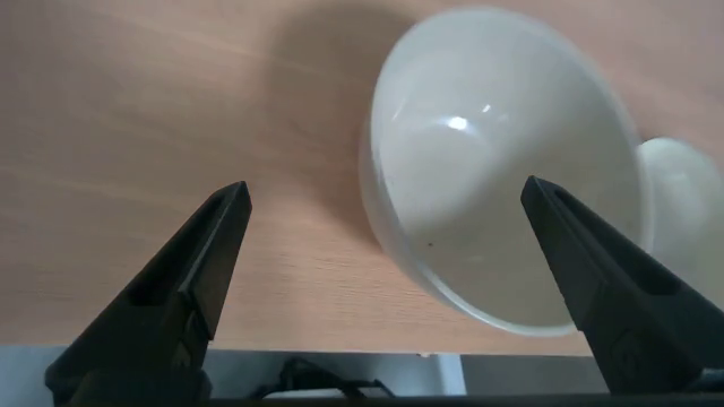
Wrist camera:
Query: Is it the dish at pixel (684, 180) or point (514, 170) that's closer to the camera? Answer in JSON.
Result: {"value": "point (514, 170)"}
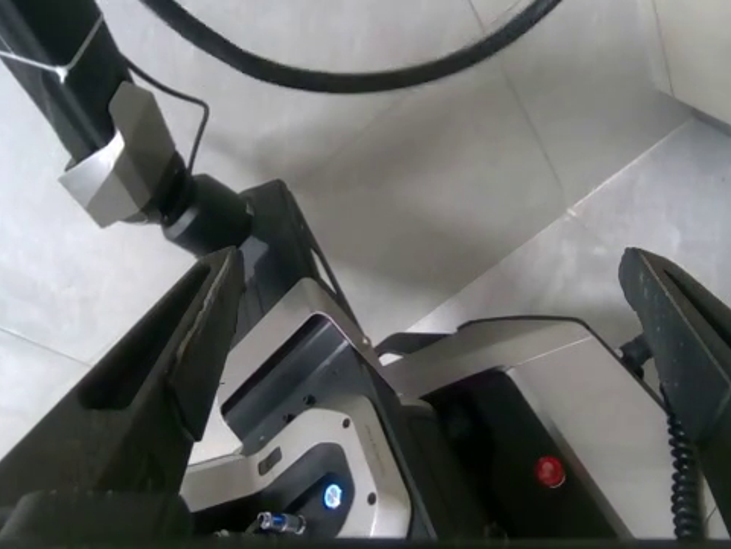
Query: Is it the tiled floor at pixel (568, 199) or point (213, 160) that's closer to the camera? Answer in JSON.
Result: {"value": "point (213, 160)"}
